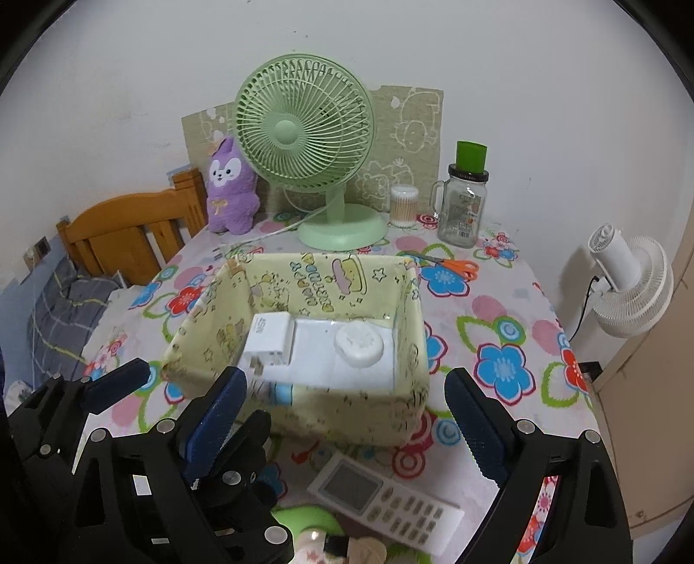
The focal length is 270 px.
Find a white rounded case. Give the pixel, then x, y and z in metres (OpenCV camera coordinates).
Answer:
(359, 345), at (0.014, 0.049, 0.268)

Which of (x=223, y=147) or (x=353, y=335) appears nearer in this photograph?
(x=353, y=335)

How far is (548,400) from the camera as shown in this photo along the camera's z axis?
0.709ft

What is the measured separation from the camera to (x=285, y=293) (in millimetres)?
294

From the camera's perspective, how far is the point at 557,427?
190 millimetres

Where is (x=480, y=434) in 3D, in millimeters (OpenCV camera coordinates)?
(47, 47, 75)

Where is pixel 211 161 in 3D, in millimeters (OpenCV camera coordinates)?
(-295, -300, 481)

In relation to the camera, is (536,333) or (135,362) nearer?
(135,362)

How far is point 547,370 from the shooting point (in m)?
0.246

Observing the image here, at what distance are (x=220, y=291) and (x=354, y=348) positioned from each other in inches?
5.80

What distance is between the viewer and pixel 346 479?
0.174 meters

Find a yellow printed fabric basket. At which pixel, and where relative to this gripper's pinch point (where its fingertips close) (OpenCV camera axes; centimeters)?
(347, 412), offset (0.1, 3.7, 3.1)

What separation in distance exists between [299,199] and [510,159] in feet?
1.621

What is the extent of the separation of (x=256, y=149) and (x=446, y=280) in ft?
1.125

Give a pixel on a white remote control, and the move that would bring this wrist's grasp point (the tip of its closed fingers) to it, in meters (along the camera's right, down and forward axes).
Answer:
[384, 493], offset (0.029, 0.113, 0.033)

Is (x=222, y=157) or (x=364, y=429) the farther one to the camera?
(x=222, y=157)

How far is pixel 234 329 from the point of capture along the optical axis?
270 millimetres

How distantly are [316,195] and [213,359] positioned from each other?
0.461 m

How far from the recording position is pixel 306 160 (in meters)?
0.323

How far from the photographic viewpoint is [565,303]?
2.166 ft
